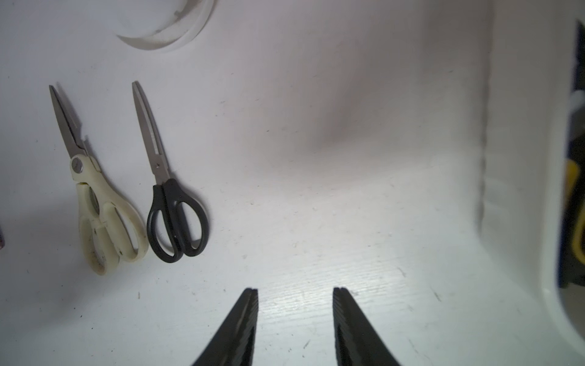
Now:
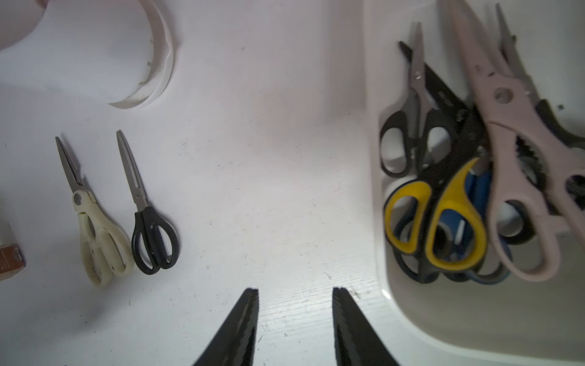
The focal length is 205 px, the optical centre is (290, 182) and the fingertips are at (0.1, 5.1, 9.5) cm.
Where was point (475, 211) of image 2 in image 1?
out of view
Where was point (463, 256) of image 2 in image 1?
out of view
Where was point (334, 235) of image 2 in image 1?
[415, 224]
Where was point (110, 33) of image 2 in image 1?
out of view
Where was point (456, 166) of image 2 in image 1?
out of view
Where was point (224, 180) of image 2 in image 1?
[273, 150]
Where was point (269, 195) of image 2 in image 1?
[332, 171]
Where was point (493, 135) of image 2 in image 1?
out of view
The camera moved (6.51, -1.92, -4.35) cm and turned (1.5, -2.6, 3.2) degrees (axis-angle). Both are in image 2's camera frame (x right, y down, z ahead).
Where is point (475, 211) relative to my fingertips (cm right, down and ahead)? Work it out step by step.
Match in image 1: out of view, so can't triangulate
Estimated depth ≈ 14.6 cm
Right of the camera = (x − centre x) × depth / focal length = (475 − 290) × 14.6 / 205 = 13.2 cm
Down from the camera = (y − centre y) × depth / focal length = (211 − 182) × 14.6 / 205 = 2.1 cm
From the fingertips = (right, down, depth) − fingertips = (13.2, 2.1, 14.6) − (0.1, 5.1, 9.5) = (13.1, -3.0, 5.1) cm
Between the fingers? no
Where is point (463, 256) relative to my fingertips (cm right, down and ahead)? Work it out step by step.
Match in image 1: out of view, so can't triangulate
Estimated depth ≈ 15.4 cm
Right of the camera ≈ 13.0 cm
Down from the camera ≈ 5.2 cm
From the fingertips = (right, down, depth) − fingertips = (13.0, 5.2, 15.4) − (0.1, 5.1, 9.5) = (12.9, 0.1, 5.9) cm
Between the fingers? no
